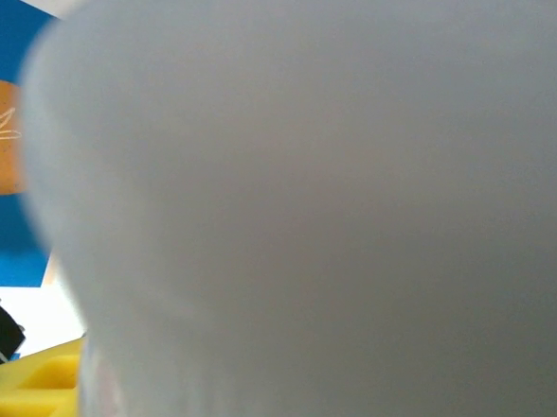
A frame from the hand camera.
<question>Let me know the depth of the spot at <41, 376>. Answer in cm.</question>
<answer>approx. 6.6 centimeters</answer>
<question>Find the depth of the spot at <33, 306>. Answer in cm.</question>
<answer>approx. 61.4 centimeters</answer>
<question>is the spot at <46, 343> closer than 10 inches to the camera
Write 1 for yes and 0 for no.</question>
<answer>0</answer>
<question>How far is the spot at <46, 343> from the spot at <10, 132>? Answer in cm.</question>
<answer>approx. 36.7 centimeters</answer>
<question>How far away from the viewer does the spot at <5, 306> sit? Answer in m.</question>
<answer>approx. 0.587 meters</answer>
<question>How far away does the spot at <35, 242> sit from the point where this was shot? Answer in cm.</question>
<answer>approx. 58.5 centimeters</answer>
